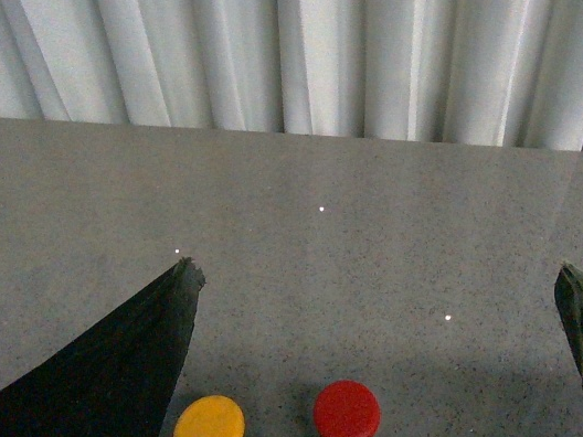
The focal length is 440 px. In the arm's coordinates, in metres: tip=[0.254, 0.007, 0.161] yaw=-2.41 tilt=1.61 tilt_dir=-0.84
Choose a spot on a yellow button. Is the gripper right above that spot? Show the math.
Yellow button: at (209, 423)
Going straight down, the gripper lands: below the image
Error right in the image ≈ -0.075 m
Error up in the image ≈ 0.072 m
Image right, in the arm's axes = (cos(yaw), sin(yaw)) = (cos(-2.41), sin(-2.41)) = (-0.744, -0.668)
Image up, in the arm's axes = (-sin(yaw), cos(yaw)) = (0.668, -0.744)
Move = error right × image right + error up × image up = -0.075 × (-0.744, -0.668) + 0.072 × (0.668, -0.744) = (0.104, -0.003) m
Target = tip + move = (0.254, 0.007) + (0.104, -0.003) = (0.358, 0.004) m
Length of the move = √(0.104² + (-0.003)²) = 0.104 m
Lined up (within 0.02 m)? 0.104 ≥ 0.02, so no
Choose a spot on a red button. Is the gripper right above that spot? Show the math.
Red button: at (347, 412)
Going straight down, the gripper lands: below the image
Error right in the image ≈ 0.003 m
Error up in the image ≈ 0.077 m
Image right, in the arm's axes = (cos(yaw), sin(yaw)) = (cos(-2.41), sin(-2.41)) = (-0.744, -0.668)
Image up, in the arm's axes = (-sin(yaw), cos(yaw)) = (0.668, -0.744)
Move = error right × image right + error up × image up = 0.003 × (-0.744, -0.668) + 0.077 × (0.668, -0.744) = (0.049, -0.059) m
Target = tip + move = (0.254, 0.007) + (0.049, -0.059) = (0.303, -0.052) m
Length of the move = √(0.049² + (-0.059)²) = 0.077 m
Lined up (within 0.02 m)? 0.077 ≥ 0.02, so no
